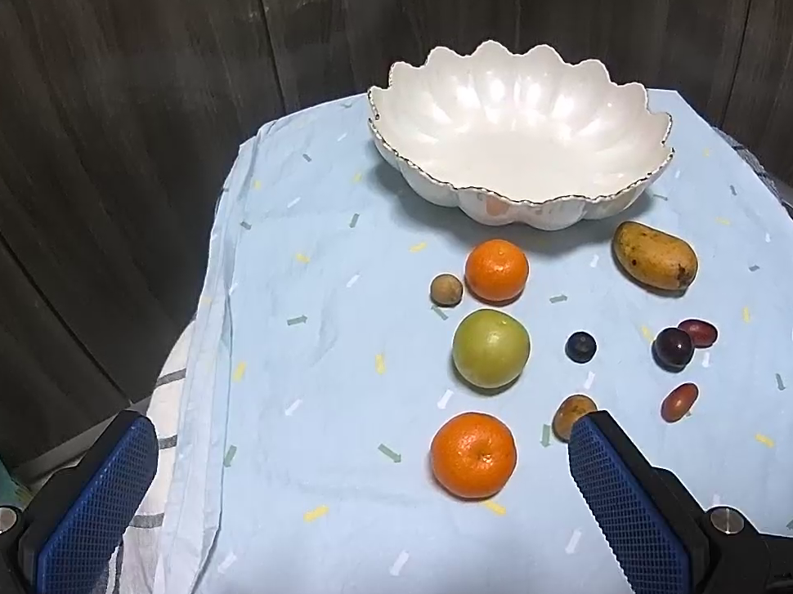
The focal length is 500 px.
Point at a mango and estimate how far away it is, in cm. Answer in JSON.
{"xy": [653, 256], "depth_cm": 32.4}
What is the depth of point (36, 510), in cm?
6.6
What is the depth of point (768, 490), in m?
0.213
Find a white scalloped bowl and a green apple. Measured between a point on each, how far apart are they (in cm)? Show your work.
White scalloped bowl: at (521, 137), depth ≈ 48.2 cm
Green apple: at (490, 348), depth ≈ 28.0 cm
Gap across the image ≈ 20.1 cm
Depth gap = 48.2 - 28.0 = 20.2 cm
Total distance = √(gap across the image² + depth gap²) = √(20.1² + 20.2²) = 28.5 cm
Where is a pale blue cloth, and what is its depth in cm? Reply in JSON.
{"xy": [304, 534], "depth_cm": 24.9}
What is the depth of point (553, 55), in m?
0.489
